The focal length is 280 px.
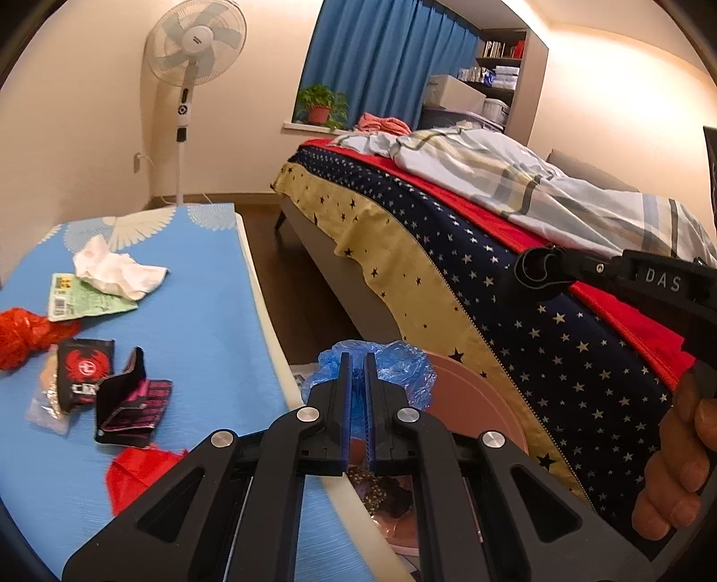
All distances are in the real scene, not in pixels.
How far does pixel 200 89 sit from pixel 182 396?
147.9 cm

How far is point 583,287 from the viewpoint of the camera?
0.231 m

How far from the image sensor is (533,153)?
2.004 ft

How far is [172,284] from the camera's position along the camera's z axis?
28.3 centimetres

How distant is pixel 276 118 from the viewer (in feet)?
4.053

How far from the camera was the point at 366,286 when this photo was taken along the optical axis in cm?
55.4

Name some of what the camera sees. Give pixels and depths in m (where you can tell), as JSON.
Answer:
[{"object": "black band", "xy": [529, 280]}, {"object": "pink bin", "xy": [475, 403], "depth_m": 0.316}, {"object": "green label", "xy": [85, 298]}, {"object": "table", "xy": [206, 287], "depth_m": 0.291}, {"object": "crumpled blue plastic bag", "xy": [395, 365], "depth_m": 0.139}, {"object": "bed", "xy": [516, 314], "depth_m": 0.267}]

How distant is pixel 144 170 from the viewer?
95.2 cm

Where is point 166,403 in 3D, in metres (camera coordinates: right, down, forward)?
(-0.150, 0.087, 0.164)

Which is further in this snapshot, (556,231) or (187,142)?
(187,142)

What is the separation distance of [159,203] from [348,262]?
1220 millimetres

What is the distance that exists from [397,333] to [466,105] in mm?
2427

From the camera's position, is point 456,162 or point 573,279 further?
point 456,162

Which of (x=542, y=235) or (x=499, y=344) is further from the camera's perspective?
(x=542, y=235)

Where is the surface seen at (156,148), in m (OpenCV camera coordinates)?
(-1.049, -0.747, 0.995)

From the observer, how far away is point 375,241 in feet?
1.667

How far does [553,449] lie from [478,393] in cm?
12.8

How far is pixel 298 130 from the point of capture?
1337 mm
